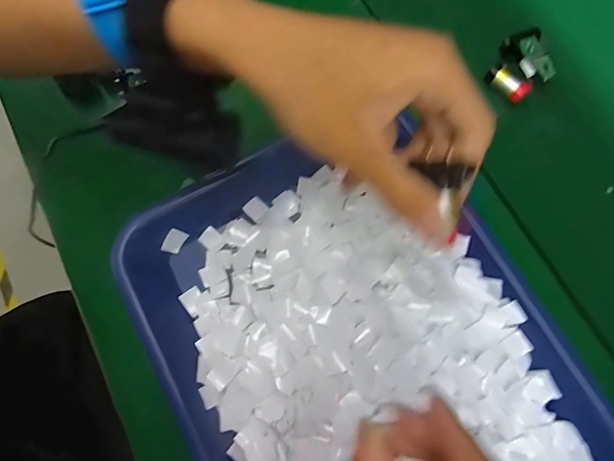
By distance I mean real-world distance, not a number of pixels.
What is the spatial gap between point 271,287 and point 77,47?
0.20 metres

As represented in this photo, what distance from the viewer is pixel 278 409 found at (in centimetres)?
27.1

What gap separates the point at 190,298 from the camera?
0.988 ft

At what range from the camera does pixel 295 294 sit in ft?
0.96

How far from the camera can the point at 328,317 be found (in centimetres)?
28.4

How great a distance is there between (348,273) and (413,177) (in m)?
0.13

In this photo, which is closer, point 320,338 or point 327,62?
point 327,62

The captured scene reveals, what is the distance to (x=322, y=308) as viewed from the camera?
0.944ft

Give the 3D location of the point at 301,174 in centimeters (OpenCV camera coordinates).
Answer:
(-0.5, -4.5, 31.6)

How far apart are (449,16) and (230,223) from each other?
1.02 metres

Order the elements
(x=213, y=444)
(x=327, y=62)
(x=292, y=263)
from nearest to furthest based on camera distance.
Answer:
(x=327, y=62), (x=213, y=444), (x=292, y=263)

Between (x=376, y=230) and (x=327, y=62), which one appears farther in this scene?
(x=376, y=230)

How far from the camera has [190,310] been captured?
298 mm

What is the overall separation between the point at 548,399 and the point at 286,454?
0.18 metres

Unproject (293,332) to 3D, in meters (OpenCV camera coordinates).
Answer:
(-0.010, 0.075, 0.284)

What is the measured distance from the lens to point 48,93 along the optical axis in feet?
1.13

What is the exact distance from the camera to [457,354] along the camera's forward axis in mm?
263

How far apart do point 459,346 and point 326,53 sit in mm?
207

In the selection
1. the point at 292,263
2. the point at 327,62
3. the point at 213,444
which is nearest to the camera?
the point at 327,62

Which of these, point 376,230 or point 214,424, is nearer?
point 214,424

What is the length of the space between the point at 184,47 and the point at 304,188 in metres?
0.16

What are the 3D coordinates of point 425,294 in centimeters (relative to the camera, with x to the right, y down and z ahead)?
(8.5, 4.6, 27.6)

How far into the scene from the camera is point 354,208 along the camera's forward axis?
315 mm
